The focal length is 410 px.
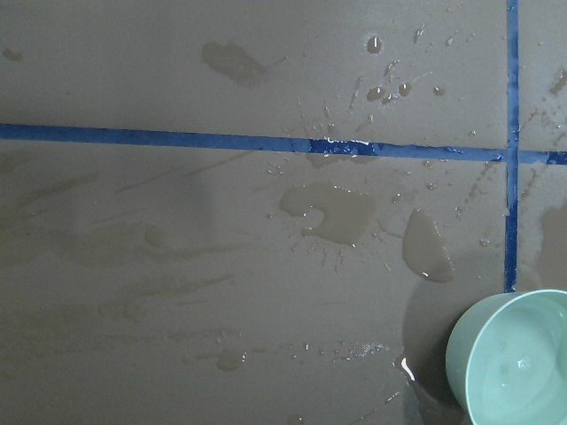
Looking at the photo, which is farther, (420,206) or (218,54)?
(420,206)

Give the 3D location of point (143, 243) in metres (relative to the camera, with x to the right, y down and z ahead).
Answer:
(-0.094, 0.019, 0.275)

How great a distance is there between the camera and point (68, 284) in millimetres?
268

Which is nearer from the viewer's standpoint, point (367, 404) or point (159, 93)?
point (159, 93)

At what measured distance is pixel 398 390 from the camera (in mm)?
306

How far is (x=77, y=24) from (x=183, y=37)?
6.8cm

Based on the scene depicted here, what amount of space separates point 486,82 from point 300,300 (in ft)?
0.717

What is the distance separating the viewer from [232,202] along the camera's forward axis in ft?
0.935

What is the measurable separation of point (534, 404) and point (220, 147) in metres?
0.300

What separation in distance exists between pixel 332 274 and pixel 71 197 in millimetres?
184

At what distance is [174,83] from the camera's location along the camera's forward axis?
27.8cm

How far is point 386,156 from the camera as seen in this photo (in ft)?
0.996

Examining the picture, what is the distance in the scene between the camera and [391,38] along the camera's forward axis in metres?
0.303

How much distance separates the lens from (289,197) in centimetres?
29.2

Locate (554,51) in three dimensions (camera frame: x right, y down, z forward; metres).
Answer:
(0.215, -0.130, 0.326)

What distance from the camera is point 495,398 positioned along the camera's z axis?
0.998 ft

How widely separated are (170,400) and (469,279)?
0.770ft

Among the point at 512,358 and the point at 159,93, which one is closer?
the point at 159,93

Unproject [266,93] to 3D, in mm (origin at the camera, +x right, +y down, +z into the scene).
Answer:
(-12, -85, 288)

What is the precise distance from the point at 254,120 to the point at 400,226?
13.1 centimetres

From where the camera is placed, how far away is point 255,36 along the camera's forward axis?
0.941 ft
